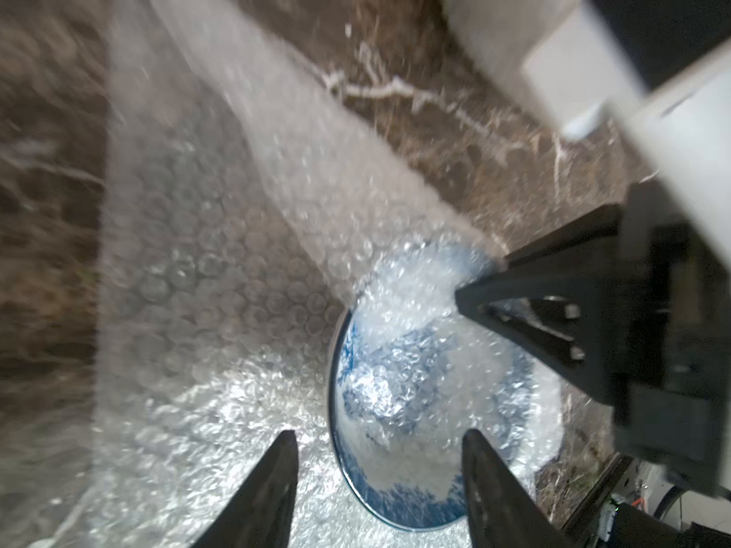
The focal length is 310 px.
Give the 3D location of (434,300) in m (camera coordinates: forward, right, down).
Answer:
(0.166, 0.038, 0.014)

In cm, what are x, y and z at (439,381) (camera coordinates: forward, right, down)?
(17.4, 4.2, 5.8)

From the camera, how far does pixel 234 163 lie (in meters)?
0.14

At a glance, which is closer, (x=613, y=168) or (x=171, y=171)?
(x=171, y=171)

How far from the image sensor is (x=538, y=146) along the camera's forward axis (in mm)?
266

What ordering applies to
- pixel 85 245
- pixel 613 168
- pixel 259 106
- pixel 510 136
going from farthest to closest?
pixel 613 168 > pixel 510 136 > pixel 259 106 > pixel 85 245

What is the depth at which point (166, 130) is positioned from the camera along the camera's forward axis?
0.13m

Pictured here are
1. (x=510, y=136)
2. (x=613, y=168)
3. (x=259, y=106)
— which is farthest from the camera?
(x=613, y=168)

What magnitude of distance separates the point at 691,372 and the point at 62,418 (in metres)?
0.20

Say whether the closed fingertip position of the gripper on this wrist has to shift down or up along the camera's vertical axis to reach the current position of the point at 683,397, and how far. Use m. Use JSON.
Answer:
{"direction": "up", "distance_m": 0.019}

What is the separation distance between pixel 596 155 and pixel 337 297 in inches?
13.32

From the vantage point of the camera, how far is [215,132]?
0.14m

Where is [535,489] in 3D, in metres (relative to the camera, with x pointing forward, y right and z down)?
(0.275, 0.156, 0.185)

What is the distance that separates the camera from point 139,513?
0.13 meters

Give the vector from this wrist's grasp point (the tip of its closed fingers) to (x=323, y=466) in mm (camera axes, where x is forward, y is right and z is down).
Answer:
(71, -26, 46)

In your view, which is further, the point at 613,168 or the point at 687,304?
the point at 613,168

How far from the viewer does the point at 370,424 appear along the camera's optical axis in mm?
159

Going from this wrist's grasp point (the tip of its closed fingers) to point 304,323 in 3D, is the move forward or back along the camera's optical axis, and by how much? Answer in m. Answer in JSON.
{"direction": "forward", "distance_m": 0.064}

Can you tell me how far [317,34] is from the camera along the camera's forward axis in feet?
0.52

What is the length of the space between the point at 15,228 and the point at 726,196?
0.21 metres

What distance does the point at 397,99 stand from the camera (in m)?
0.19

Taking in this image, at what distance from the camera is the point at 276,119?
0.15 metres

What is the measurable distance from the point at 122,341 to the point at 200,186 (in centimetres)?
6.5

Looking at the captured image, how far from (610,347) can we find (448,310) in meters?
0.08

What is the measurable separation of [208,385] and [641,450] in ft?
0.55

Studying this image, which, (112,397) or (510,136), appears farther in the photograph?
(510,136)

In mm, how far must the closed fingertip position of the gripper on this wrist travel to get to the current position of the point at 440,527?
73
